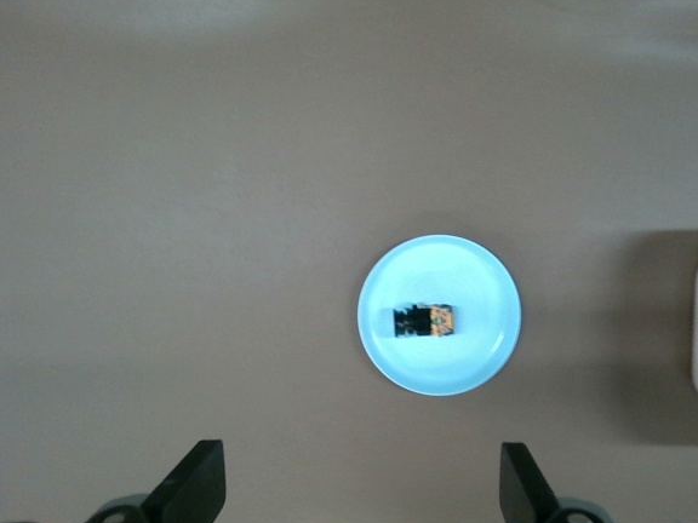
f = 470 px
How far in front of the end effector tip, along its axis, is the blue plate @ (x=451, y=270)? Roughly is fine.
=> 39 cm
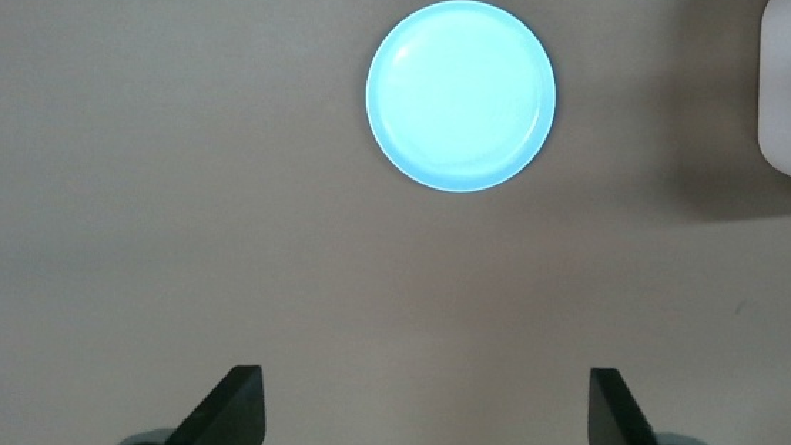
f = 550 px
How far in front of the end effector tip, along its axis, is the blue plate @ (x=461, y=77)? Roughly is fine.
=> 40 cm
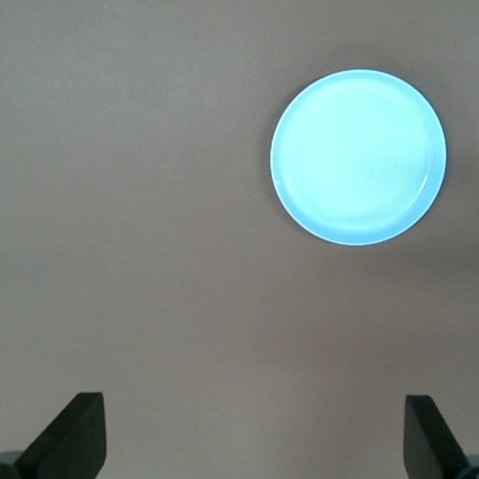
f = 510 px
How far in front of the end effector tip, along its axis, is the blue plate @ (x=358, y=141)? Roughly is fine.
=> 40 cm
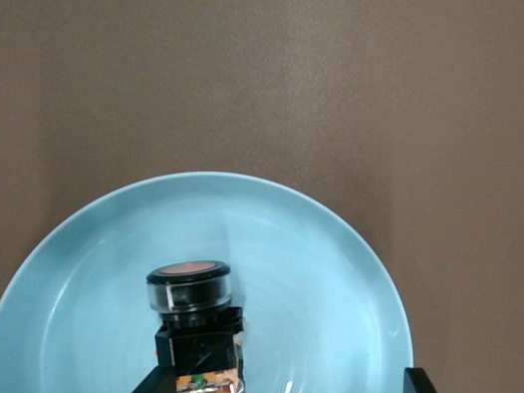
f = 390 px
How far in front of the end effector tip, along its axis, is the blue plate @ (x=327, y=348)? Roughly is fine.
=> 3 cm
